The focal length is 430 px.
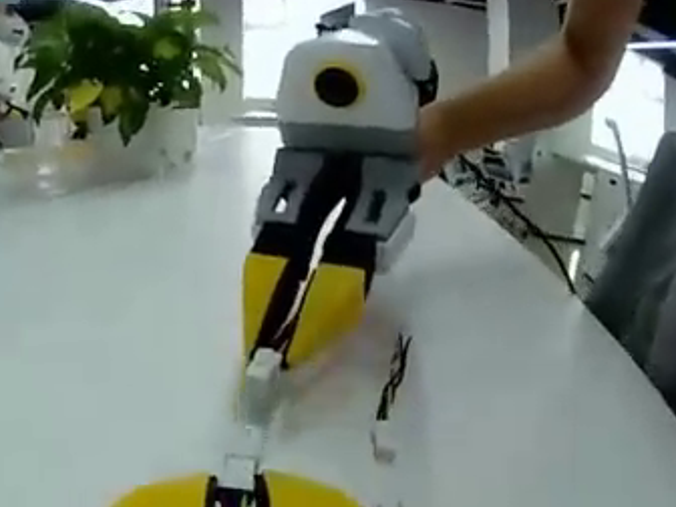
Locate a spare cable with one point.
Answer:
(389, 391)

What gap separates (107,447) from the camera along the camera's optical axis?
5.55 inches

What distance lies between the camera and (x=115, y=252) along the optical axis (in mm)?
334

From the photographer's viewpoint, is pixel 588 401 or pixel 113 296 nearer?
pixel 588 401

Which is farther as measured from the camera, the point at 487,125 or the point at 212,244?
the point at 212,244

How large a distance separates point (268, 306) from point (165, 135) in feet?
1.779

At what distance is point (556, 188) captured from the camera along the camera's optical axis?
3533 mm

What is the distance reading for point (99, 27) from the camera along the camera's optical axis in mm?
501

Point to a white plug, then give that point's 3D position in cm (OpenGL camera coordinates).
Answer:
(260, 367), at (-2.9, -4.3, -15.7)

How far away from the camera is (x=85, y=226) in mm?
398

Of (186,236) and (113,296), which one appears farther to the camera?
(186,236)

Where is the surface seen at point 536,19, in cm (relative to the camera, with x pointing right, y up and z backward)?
(257.2, 278.9, -419.9)

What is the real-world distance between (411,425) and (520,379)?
0.269 feet

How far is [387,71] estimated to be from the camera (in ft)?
0.662

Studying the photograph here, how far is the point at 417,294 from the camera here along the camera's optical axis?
0.311 meters

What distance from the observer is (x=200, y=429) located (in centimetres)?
16.2

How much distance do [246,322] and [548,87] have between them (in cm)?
32.0

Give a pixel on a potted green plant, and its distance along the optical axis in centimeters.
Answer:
[121, 67], 52.5 centimeters

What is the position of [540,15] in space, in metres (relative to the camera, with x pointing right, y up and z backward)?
(2.637, 2.847, -4.175)

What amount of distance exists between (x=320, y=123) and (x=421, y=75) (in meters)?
0.066
